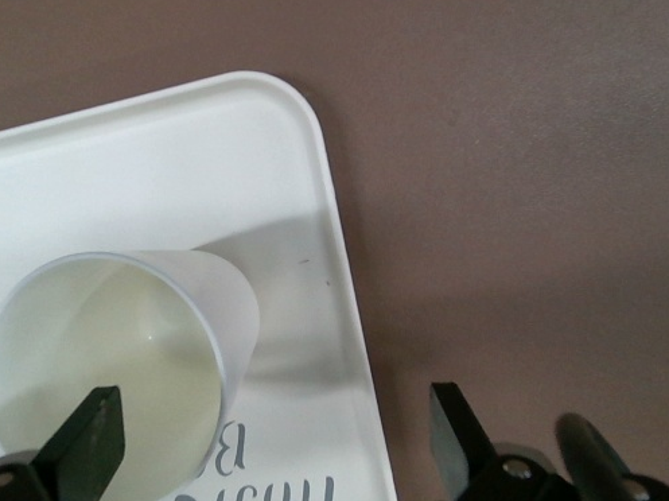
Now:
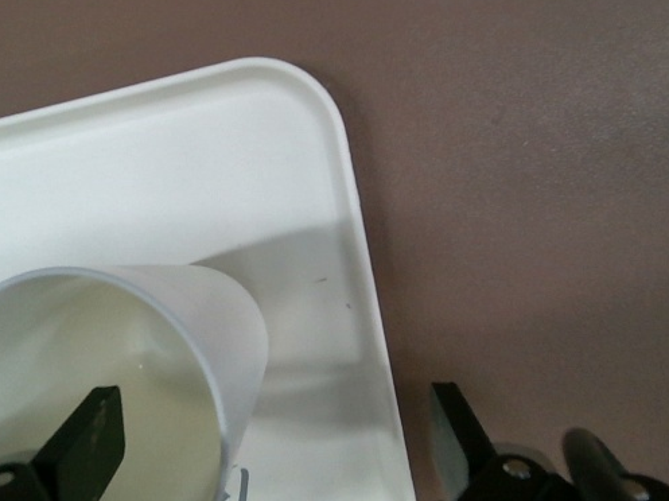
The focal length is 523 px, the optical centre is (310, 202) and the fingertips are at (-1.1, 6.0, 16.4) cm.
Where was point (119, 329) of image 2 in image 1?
[132, 305]
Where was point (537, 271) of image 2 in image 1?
[489, 251]
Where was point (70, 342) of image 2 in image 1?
[93, 318]
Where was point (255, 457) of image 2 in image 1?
[249, 413]
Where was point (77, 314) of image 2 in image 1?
[98, 292]
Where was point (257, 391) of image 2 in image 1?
[250, 354]
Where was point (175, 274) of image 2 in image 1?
[180, 257]
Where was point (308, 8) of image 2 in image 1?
[289, 26]
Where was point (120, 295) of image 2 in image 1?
[132, 277]
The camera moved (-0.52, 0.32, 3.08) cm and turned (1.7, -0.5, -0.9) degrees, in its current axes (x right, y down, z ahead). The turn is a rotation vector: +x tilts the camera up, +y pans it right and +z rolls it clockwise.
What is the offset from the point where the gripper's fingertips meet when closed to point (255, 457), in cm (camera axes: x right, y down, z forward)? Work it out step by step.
In image 1: (249, 413)
Lens distortion: small
With the camera's turn undone = (249, 413) rotated by (-1.7, 0.5, 0.9) degrees = (249, 430)
Shift in y = 430 − 457 = -27 px
Pixels from centre = 430 − 202 = 228 px
Depth = (focal length × move down − pixels from centre × move ahead) ÷ shift = (523 × 0.32 − 228 × 3.08) ÷ (-27) = (167.36 − 702.24) ÷ (-27) = -534.88 ÷ (-27) = 19.8 cm
Right of the camera = (x − centre x) × depth ÷ focal length = (255 − 310) × 19.8 ÷ 523 = -2.1 cm
Down from the camera = (y − centre y) × depth ÷ focal length = (457 − 202) × 19.8 ÷ 523 = 9.7 cm
Offset = (right, down, depth) − fingertips = (-2.1, 9.7, 19.8) − (-1.1, 6.0, 16.4) = (-1.0, 3.7, 3.4) cm
Is that point where the fingertips would close? no
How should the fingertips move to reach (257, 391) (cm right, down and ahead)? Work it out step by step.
In image 1: (250, 354)
Lens distortion: small
With the camera's turn undone = (250, 354) rotated by (-1.7, 0.5, 0.9) degrees = (252, 370)
Shift in y = 370 − 391 = -21 px
Pixels from centre = 370 − 202 = 168 px
Depth = (focal length × move down − pixels from centre × move ahead) ÷ shift = (523 × 0.32 − 168 × 3.08) ÷ (-21) = (167.36 − 517.44) ÷ (-21) = -350.08 ÷ (-21) = 16.7 cm
Right of the camera = (x − centre x) × depth ÷ focal length = (257 − 310) × 16.7 ÷ 523 = -1.7 cm
Down from the camera = (y − centre y) × depth ÷ focal length = (391 − 202) × 16.7 ÷ 523 = 6.0 cm
Offset = (right, down, depth) − fingertips = (-1.7, 6.0, 16.7) − (-1.1, 6.0, 16.4) = (-0.6, 0.0, 0.3) cm
Is that point where the fingertips would close? yes
